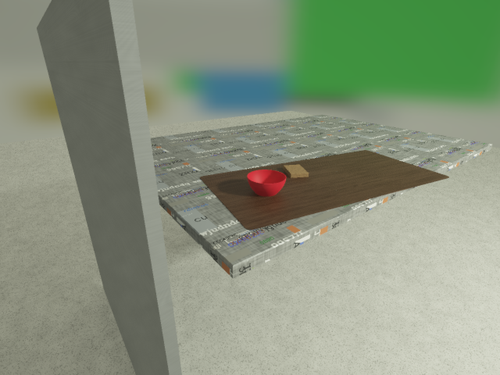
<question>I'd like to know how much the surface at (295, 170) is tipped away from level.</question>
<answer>Roughly 2°.</answer>
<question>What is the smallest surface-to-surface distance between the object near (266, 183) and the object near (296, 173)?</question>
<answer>Roughly 8cm.</answer>
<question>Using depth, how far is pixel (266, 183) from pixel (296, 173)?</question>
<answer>Roughly 12cm.</answer>
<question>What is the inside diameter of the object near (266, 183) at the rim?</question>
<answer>Roughly 10cm.</answer>
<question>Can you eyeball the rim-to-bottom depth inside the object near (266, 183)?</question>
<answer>Roughly 4cm.</answer>
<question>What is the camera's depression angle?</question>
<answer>Roughly 24°.</answer>
